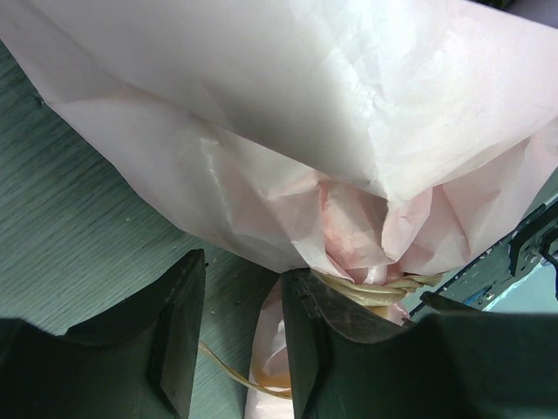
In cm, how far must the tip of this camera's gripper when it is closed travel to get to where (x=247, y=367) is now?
12.6

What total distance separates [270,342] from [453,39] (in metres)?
0.125

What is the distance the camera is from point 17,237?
4.70 inches

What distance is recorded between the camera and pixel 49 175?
0.377 ft

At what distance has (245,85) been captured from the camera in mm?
77

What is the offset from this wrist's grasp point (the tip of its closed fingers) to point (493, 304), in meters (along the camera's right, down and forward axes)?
(0.256, 0.088, 0.292)

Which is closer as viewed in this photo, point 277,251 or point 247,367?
point 277,251

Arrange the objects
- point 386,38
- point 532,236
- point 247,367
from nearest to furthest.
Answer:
point 386,38, point 247,367, point 532,236

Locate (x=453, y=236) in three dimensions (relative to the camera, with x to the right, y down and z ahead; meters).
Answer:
(0.069, 0.011, 0.154)

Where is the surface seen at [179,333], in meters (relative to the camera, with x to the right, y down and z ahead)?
(-0.024, 0.030, 0.089)

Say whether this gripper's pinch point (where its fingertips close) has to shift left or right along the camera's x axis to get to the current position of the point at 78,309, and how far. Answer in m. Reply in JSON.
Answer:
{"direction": "left", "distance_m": 0.067}

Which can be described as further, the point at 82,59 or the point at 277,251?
the point at 277,251

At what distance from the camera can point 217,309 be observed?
0.645 ft

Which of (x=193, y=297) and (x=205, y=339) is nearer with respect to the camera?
(x=193, y=297)

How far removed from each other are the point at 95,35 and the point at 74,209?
0.229 feet

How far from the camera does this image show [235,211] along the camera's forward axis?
11.0cm

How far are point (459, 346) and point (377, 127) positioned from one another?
0.062 m

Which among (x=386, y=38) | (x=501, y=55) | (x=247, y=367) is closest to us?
(x=386, y=38)

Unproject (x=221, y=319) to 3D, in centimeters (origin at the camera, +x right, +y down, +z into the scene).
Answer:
(-3.2, 6.0, 20.3)

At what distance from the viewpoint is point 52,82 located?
0.295 feet

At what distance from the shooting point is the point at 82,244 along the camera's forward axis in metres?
0.134

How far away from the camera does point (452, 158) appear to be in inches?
4.30

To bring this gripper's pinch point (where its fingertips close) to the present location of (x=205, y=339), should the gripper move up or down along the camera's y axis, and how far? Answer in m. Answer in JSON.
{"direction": "down", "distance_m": 0.053}

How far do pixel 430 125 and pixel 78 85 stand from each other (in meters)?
0.088

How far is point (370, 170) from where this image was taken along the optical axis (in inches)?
3.74

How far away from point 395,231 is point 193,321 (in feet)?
0.248

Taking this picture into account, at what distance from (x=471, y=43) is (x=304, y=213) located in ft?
0.199
